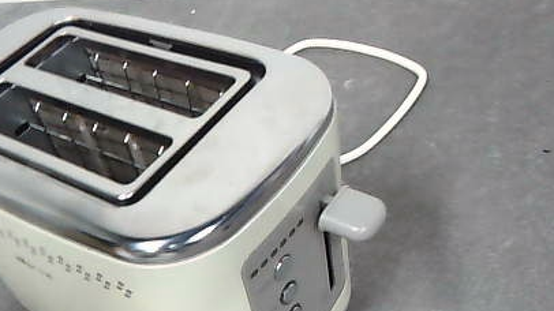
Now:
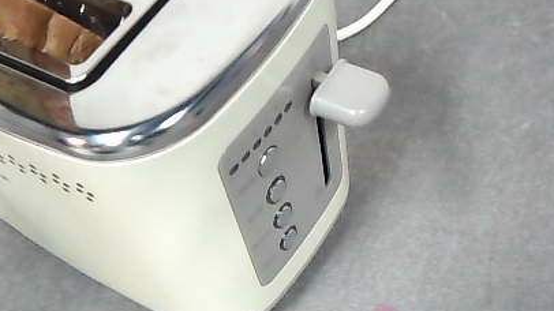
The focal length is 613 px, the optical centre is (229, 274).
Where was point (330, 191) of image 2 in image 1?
[335, 295]
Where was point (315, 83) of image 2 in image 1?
[323, 204]
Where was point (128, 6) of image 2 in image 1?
[169, 139]
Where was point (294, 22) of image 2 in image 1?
[307, 156]
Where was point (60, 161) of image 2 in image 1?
[106, 262]
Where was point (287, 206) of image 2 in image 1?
[297, 307]
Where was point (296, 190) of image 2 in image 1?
[306, 293]
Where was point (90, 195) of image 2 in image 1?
[128, 292]
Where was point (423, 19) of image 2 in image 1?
[415, 148]
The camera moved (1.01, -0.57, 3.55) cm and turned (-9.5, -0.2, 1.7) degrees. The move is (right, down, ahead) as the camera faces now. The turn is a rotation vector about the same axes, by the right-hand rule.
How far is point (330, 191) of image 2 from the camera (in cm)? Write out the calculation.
Same point in image 1: (335, 295)
Lens distortion: small
Without the rotation = (335, 295) rotated by (9.5, 0.2, -1.7) degrees = (337, 190)
Parallax in x = 337 − 330 = 7 px, too small to triangulate
Depth by eye ≈ 34.5 cm
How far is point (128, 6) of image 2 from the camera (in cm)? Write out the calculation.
Same point in image 1: (169, 139)
Lens distortion: small
Without the rotation = (169, 139) rotated by (9.5, 0.2, -1.7) degrees = (162, 29)
Parallax in x = 162 − 128 = 34 px
Pixels from centre = 162 − 229 = -67 px
Depth = (focal length × move right − pixels from centre × move ahead) / parallax = (613 × 1.01 − (-67) × 3.55) / 34 = (619.13 − (-237.85)) / 34 = 856.98 / 34 = 25.2 cm
